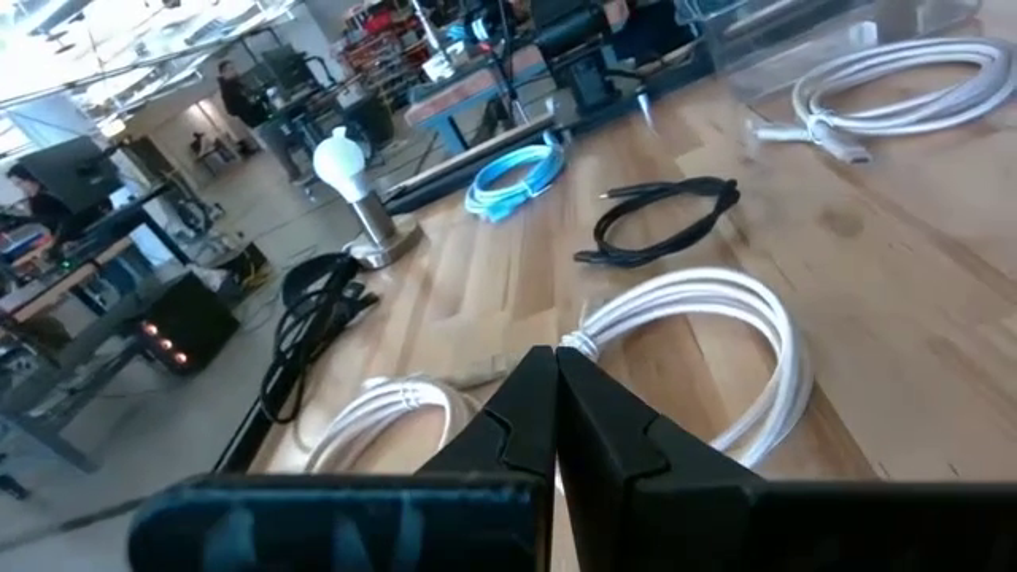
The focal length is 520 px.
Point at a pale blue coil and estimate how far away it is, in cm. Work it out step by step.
Location: (493, 204)
Edges: (467, 211), (562, 146)
Apparent size = √((562 − 467)² + (211 − 146)²) = 115 px
True size ≈ 12.6 cm
Depth = focal length × true size / apparent size = 520 × 12.6 / 115 = 57.0 cm
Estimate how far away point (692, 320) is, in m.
0.293
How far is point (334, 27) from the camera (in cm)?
437.9
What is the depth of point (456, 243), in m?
0.529
